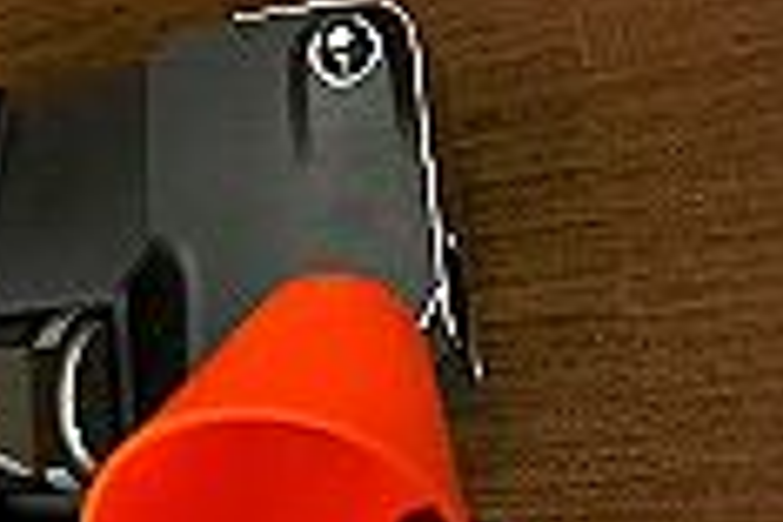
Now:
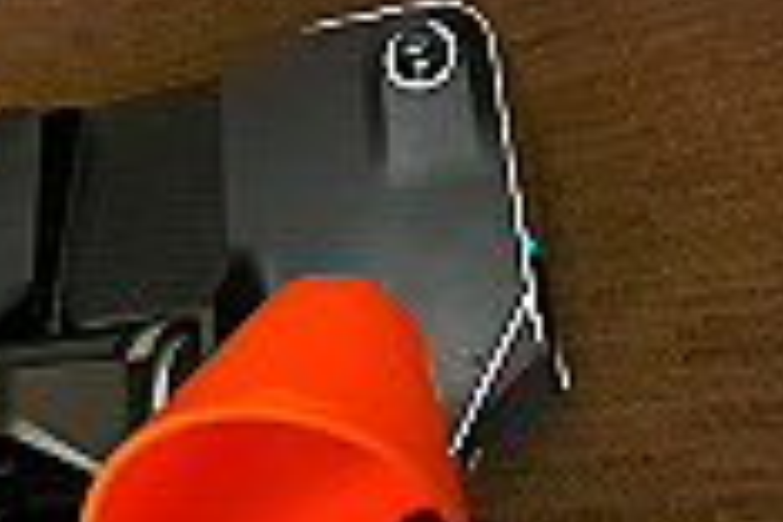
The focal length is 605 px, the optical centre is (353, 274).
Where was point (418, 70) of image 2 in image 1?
[342, 64]
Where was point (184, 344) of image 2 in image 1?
[97, 331]
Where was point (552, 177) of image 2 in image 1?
[478, 174]
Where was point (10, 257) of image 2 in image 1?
out of view
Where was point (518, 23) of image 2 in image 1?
[449, 22]
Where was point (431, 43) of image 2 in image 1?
[355, 38]
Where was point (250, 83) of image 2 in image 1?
[175, 70]
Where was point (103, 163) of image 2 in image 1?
[24, 146]
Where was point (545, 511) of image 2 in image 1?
hidden
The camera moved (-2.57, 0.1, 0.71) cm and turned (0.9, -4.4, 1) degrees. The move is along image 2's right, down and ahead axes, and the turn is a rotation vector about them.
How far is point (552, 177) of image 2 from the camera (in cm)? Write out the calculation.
Match in image 1: (478, 174)
Lens distortion: small
Without the rotation = (478, 174) rotated by (-0.9, 4.4, -1) degrees = (525, 179)
Shift in x = 525 − 552 = -27 px
Pixels from centre = 525 − 353 = 172 px
Depth = (focal length × move right − pixels from centre × move ahead) / shift = (605 × (-2.57) − 172 × 0.71) / (-27) = (-1554.85 − 122.12) / (-27) = -1676.97 / (-27) = 62.1 cm
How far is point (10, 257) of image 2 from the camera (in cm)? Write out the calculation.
Match in image 1: out of view, so can't triangulate
Estimated depth ≈ 55.0 cm
